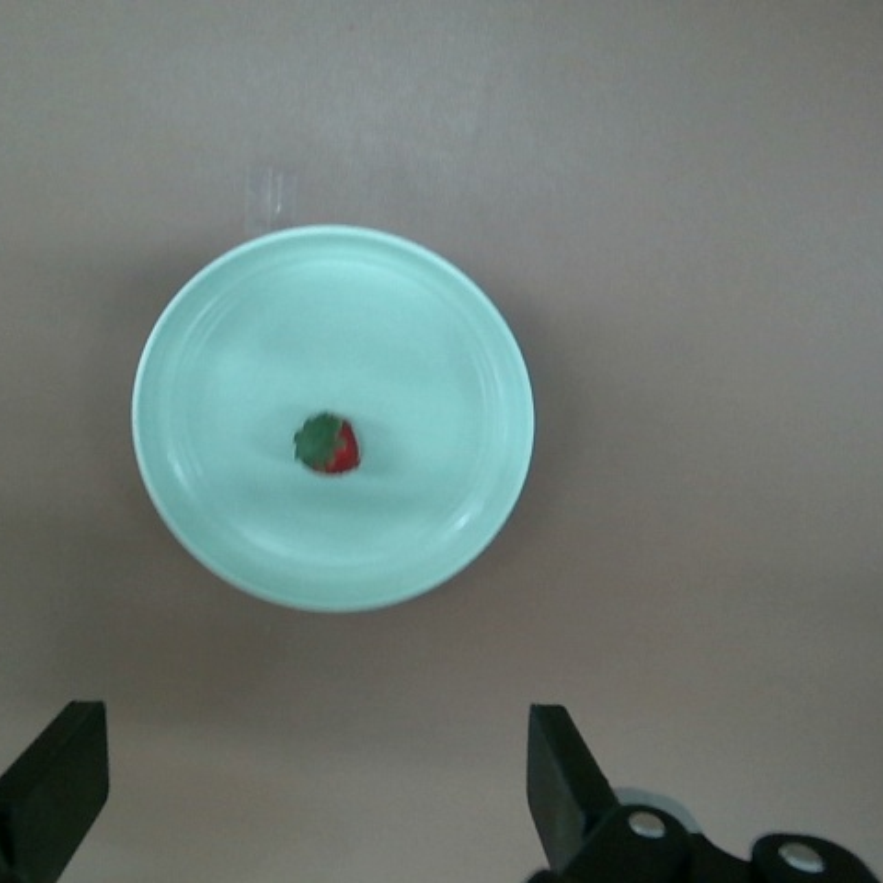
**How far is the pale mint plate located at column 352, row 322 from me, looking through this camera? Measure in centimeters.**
The camera is 35.2 cm from the pale mint plate located at column 352, row 322.

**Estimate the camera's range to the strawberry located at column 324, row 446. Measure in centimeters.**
The camera is 35.0 cm from the strawberry located at column 324, row 446.

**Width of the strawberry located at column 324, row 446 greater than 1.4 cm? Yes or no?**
yes

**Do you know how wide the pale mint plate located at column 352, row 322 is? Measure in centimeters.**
Something like 19.6 cm.

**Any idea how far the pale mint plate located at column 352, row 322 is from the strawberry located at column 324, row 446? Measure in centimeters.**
That's roughly 6.2 cm.

